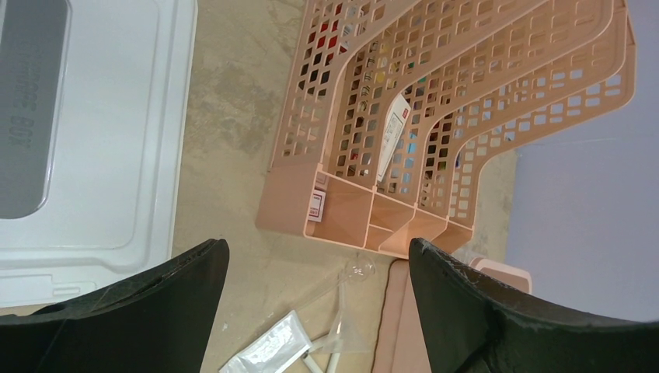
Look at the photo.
Which object, point (187, 264) or point (66, 273), has more distance to the camera? Tell me briefly.
Point (66, 273), I'd say.

point (268, 167) further than 20 cm from cam
yes

Distance of point (516, 49) from the lens? Report lengths in centimeters. Tell me briefly.
Around 36.9 cm.

Which is nearer to us in this shot, point (584, 38) or point (429, 284)? Tell me briefly.
Point (429, 284) is nearer the lens.

